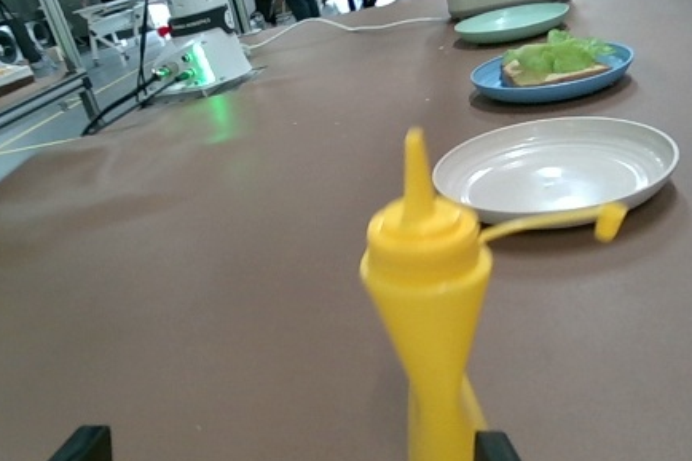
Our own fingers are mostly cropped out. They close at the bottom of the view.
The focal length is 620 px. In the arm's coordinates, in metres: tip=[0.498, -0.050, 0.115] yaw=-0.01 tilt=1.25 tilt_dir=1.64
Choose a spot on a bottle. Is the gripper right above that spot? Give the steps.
Bottle: at (439, 329)
Where the gripper would land: below the picture
Offset right in the picture ≈ 0.044 m
Offset up in the picture ≈ 0.047 m
Picture right, in the arm's axes = (cos(yaw), sin(yaw)) = (cos(-0.01), sin(-0.01)) = (1.000, -0.010)
Picture up, in the arm's axes = (-sin(yaw), cos(yaw)) = (0.010, 1.000)
Move = offset right * picture right + offset up * picture up = 0.044 * (1.000, -0.010) + 0.047 * (0.010, 1.000) = (0.044, 0.047) m
Target = tip + move = (0.498, -0.050) + (0.044, 0.047) = (0.542, -0.003) m
Distance to move = sqrt(0.044^2 + 0.047^2) = 0.064 m
Lined up (within 0.02 m)? 0.064 >= 0.02, so no
